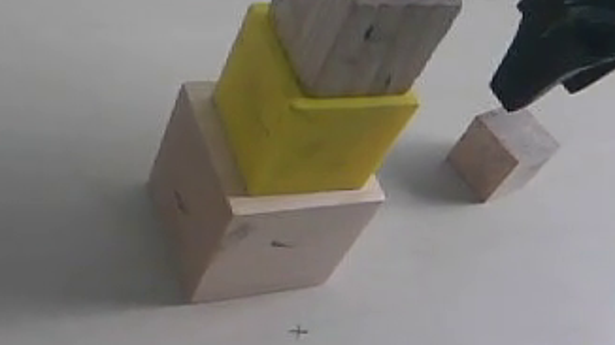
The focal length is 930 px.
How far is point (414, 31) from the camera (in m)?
0.356
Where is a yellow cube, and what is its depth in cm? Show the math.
Pixel: (299, 144)
Opposite edges: (221, 76), (376, 171)
Span in pixels = √((376 - 221)² + (171 - 76)²) = 182 px
Actual span ≈ 8.2 cm
Distance from the camera = focal length · actual span / span in pixels = 930 · 8.2 / 182 = 41.9 cm
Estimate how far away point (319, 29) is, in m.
0.356
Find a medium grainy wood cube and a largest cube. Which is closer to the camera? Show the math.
Medium grainy wood cube: at (365, 2), depth ≈ 33.6 cm
Largest cube: at (240, 244), depth ≈ 42.7 cm
Depths: 33.6 < 42.7
Closer: medium grainy wood cube
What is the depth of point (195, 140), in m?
0.434
